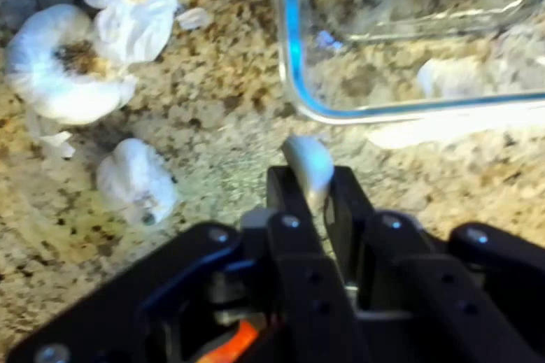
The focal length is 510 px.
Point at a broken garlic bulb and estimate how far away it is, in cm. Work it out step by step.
Location: (66, 92)
Endpoints: (26, 21), (99, 117)
Span in the image = √((99 − 26)² + (117 − 21)²) = 121 px
Real span ≈ 5.9 cm
Distance = focal length × real span / span in the image = 510 × 5.9 / 121 = 24.9 cm
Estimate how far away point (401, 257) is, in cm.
11.0
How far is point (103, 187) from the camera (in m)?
0.29
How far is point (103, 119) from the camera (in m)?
0.31
